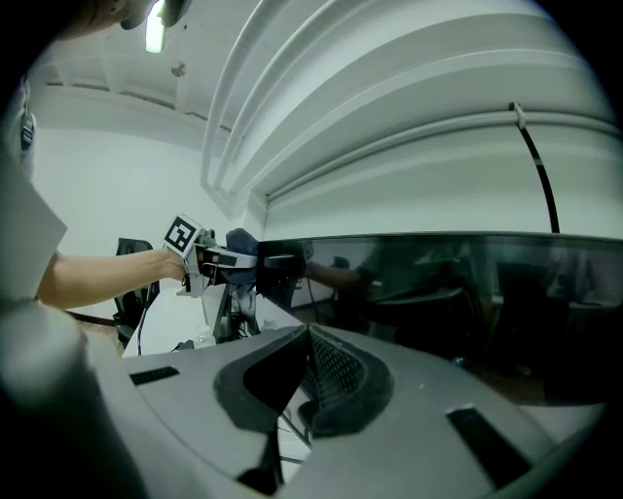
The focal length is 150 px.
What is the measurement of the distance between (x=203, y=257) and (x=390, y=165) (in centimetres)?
71.5

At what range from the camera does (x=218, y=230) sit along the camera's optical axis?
1768 millimetres

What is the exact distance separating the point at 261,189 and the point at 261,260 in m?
1.20

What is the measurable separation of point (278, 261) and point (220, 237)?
195.3 cm

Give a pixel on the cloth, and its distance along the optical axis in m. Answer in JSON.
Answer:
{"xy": [239, 242], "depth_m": 0.279}

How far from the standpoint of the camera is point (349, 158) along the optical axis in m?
0.67

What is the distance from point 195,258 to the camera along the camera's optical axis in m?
0.22

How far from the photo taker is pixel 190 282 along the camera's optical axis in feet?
0.78

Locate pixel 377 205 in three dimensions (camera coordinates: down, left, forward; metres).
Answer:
(-0.191, -0.270, 0.564)

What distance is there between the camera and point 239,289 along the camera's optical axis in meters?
0.30

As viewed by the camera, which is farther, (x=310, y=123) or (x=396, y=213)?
(x=310, y=123)

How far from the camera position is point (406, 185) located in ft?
1.55

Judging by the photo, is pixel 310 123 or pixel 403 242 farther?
pixel 310 123

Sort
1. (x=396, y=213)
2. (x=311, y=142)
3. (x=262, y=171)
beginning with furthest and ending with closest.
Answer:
(x=262, y=171) > (x=311, y=142) > (x=396, y=213)

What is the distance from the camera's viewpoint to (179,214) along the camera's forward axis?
211 millimetres

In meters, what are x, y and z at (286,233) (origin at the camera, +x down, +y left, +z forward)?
(-0.132, 0.183, 1.063)

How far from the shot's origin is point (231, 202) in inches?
74.30

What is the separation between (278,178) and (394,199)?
86.7 centimetres

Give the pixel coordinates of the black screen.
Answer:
[458,302]
